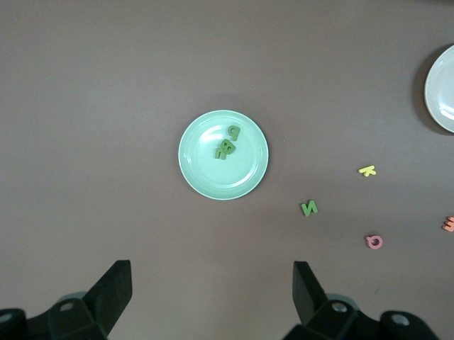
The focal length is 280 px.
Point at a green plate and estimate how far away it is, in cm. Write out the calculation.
Position in the image: (220, 178)
Endpoints: (178, 154), (267, 154)
Size in pixels = 267 - 178 = 89 px
Real size ≈ 19.8 cm
Depth = focal length · real size / size in pixels = 280 · 19.8 / 89 = 62.3 cm
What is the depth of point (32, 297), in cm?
69.5
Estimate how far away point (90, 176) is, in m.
0.654
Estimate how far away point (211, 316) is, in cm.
68.2
